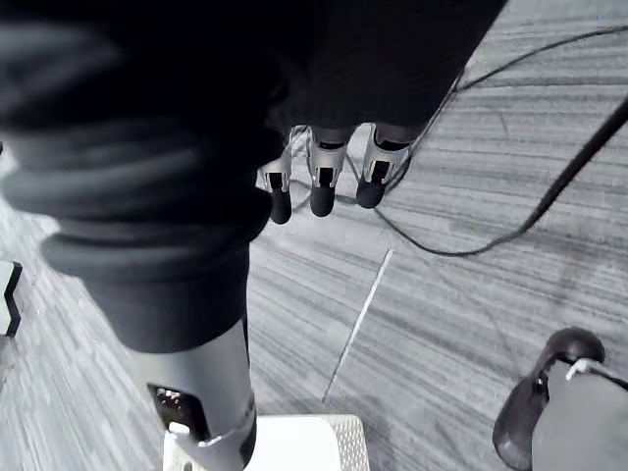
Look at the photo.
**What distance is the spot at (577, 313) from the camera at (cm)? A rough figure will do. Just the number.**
39

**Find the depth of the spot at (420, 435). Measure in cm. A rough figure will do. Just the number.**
45

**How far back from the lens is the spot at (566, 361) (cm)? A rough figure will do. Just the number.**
35

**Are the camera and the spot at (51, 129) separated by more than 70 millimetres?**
No

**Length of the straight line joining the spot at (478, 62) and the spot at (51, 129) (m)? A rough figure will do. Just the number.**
0.70

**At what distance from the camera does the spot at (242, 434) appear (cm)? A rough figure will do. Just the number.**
7

